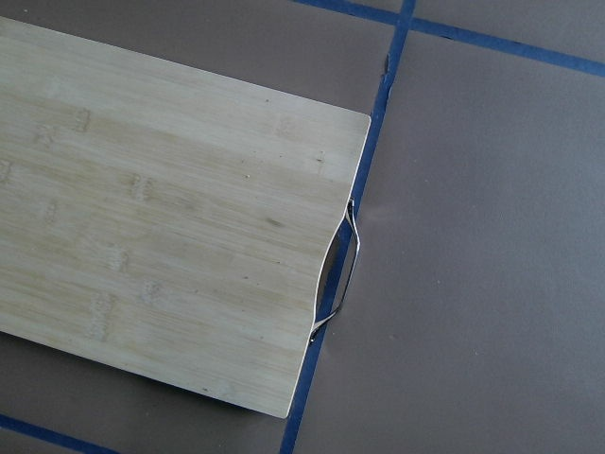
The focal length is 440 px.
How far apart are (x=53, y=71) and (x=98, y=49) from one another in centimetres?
4.2

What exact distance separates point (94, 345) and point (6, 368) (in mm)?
82

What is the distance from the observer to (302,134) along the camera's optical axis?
1.147ft

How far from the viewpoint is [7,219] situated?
35.7 centimetres

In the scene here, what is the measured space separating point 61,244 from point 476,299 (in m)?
0.338

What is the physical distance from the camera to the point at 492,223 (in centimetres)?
35.2

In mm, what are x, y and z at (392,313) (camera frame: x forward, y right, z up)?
(353, 72, -71)

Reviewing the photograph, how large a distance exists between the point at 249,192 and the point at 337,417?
0.639 feet

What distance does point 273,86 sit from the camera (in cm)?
36.1

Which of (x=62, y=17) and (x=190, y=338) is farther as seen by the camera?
(x=62, y=17)

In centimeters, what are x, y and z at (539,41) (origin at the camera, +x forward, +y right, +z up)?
(35.3, 19.1, 15.0)

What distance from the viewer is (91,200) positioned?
1.161ft

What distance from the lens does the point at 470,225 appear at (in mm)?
352

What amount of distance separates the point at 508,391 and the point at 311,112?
273 mm

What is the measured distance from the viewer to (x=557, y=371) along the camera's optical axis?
0.347 m

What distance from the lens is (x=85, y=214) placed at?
0.354m

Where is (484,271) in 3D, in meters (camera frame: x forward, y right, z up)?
(0.351, 0.145, -0.037)

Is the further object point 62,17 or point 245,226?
point 62,17

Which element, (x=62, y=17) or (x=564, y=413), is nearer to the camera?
(x=564, y=413)

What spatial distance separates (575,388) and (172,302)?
0.328 meters

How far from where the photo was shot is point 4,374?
362mm
